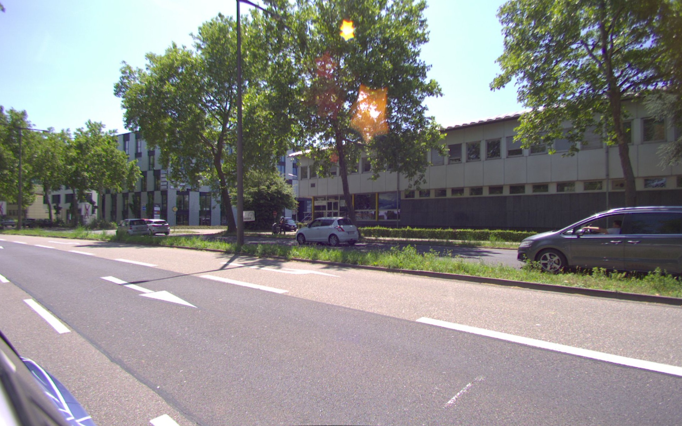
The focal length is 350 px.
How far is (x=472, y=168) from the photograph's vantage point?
27.5 m

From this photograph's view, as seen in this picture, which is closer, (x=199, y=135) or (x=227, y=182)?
(x=199, y=135)

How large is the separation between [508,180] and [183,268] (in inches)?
910

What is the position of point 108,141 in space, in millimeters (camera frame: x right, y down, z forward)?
(-33564, -10137, 52355)

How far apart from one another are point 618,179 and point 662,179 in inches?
112

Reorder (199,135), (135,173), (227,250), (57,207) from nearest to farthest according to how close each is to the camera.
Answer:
(227,250) → (199,135) → (135,173) → (57,207)

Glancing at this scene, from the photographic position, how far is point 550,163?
78.5 feet

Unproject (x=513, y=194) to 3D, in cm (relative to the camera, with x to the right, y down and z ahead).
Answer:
(1307, -124, 2600)

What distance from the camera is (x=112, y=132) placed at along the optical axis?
60.8 meters

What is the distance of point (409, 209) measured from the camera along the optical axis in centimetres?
3172

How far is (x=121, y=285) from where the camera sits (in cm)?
809

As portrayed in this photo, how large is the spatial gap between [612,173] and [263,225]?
35.8 m

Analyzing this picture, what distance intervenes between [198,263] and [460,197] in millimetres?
22476

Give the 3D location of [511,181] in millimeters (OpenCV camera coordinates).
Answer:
(12681, -2101, 25589)

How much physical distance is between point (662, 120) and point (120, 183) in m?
60.3

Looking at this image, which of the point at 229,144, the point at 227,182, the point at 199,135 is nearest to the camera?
the point at 199,135

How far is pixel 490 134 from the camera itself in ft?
87.6

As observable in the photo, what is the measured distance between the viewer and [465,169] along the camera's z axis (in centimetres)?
2786

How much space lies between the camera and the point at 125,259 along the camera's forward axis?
13309 mm

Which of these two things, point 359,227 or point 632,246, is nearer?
point 632,246

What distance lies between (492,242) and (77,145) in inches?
2167

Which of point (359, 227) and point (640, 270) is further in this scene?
point (359, 227)

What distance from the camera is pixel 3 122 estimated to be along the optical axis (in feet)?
141
